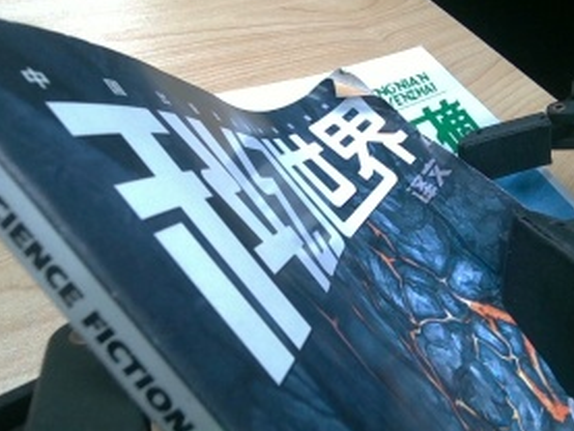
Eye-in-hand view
> In the actual world, the spot at x=566, y=345 is how far from the spot at x=479, y=154? A rough figure will do.
roughly 13 centimeters
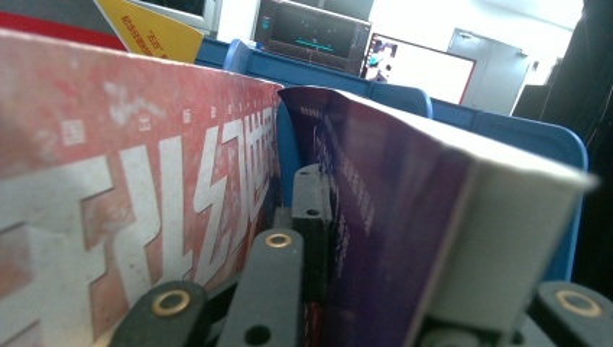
> In the actual world, the spot at x=525, y=41 is how far from the spot at x=298, y=23? A rough figure will do.
roughly 436 centimeters
